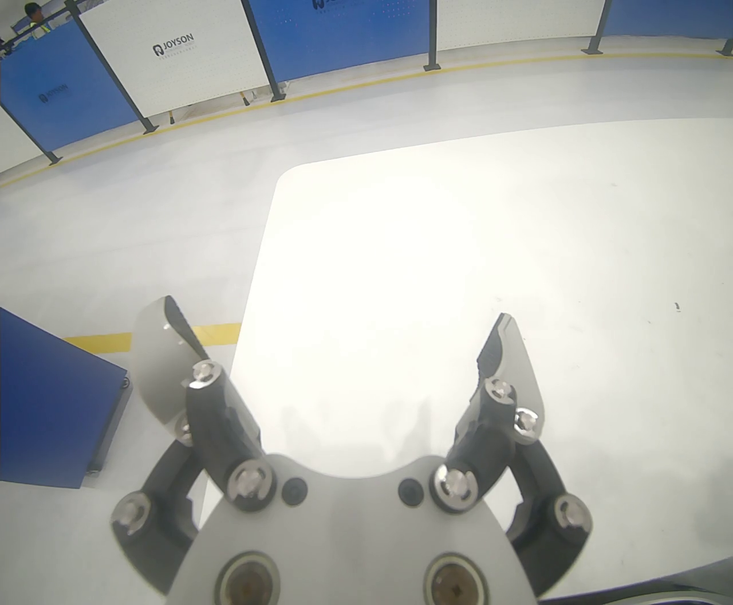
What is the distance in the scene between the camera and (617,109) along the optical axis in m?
1.656

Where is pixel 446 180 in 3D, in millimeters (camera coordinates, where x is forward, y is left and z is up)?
(437, -145, 196)

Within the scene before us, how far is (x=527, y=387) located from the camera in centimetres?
8.7

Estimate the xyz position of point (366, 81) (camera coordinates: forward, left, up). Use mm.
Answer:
(2567, -103, 2129)

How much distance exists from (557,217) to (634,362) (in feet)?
0.672

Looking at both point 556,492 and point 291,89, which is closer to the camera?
point 556,492

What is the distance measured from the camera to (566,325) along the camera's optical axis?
0.272 meters

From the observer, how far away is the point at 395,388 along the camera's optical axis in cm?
26.6

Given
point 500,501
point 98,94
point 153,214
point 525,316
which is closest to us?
point 500,501

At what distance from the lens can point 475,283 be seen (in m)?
0.318

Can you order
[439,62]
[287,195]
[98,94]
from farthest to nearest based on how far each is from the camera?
[98,94] > [439,62] > [287,195]

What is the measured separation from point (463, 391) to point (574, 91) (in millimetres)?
2737

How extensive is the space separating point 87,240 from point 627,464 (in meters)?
2.760

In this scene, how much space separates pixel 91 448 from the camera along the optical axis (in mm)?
825

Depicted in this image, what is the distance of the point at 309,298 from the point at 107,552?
108.2cm

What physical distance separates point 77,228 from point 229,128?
1.566 meters

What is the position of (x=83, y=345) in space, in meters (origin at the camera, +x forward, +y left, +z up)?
(1.253, 1.317, -0.206)

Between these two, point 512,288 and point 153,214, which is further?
point 153,214

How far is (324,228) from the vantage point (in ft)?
1.368

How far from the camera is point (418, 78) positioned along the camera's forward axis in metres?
2.403

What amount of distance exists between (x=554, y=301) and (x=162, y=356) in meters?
0.343

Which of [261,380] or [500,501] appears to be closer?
[500,501]

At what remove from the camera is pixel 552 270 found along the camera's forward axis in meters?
0.311
